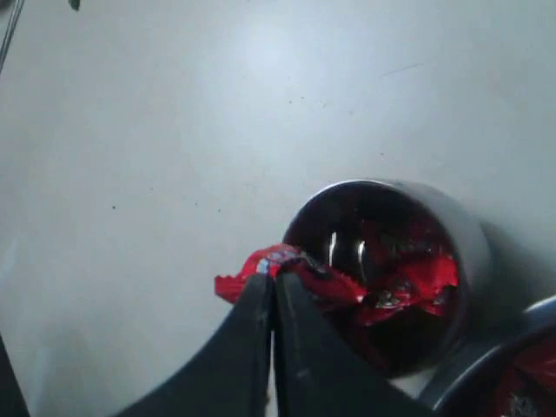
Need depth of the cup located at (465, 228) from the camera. 15.4 centimetres
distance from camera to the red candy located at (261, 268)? 12.0 centimetres
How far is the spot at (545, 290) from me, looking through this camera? 18.0 centimetres
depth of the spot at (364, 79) 23.3 centimetres
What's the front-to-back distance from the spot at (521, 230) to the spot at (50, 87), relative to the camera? 21.3 centimetres
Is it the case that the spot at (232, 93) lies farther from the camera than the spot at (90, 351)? no
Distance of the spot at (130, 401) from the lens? 30.3 centimetres
